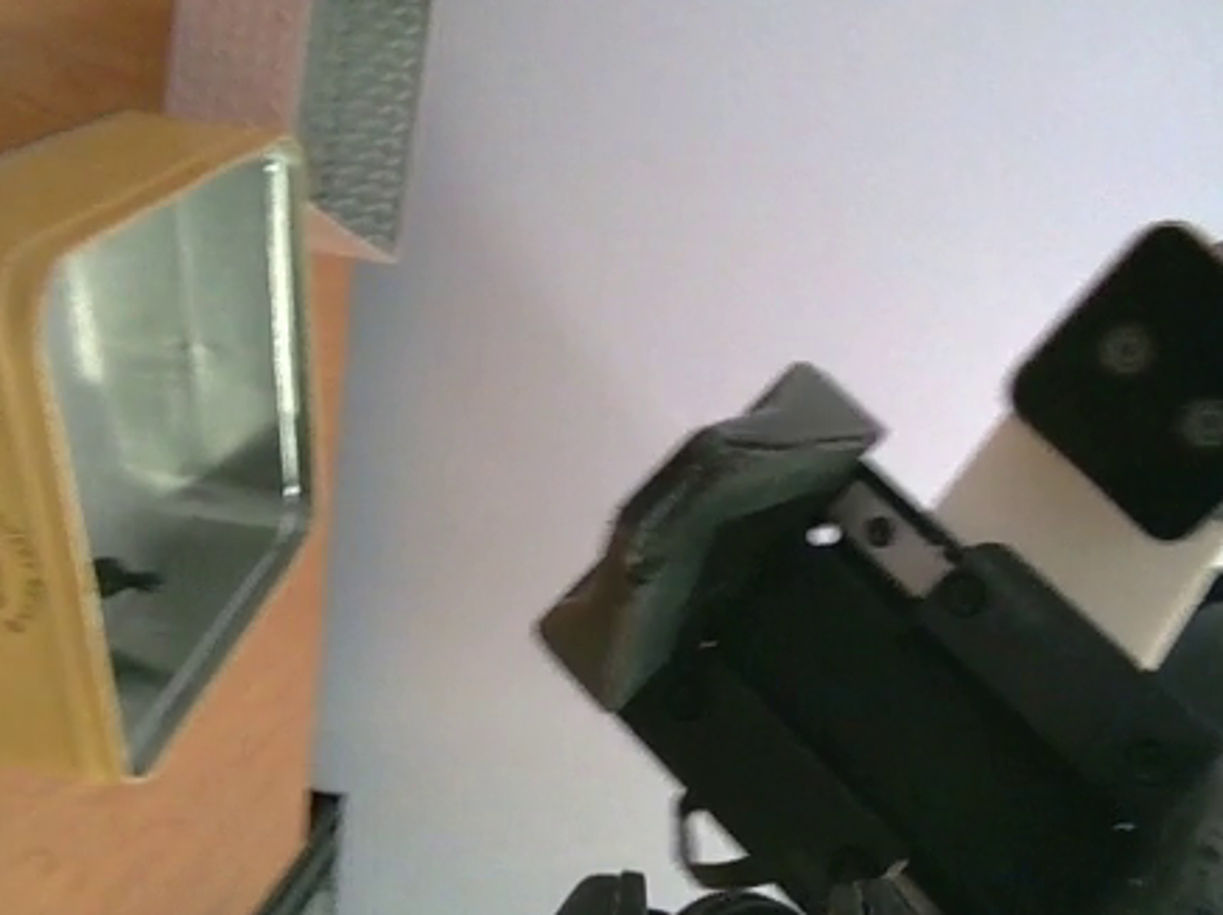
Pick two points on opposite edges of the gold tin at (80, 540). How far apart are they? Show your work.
Physical span: about 20.3 cm
Opposite edges: (60, 136), (93, 776)
Span in the image = sqrt((93 - 60)^2 + (776 - 136)^2) = 641 px
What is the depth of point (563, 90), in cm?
71.4
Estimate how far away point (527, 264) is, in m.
0.735
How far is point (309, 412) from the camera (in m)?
0.487
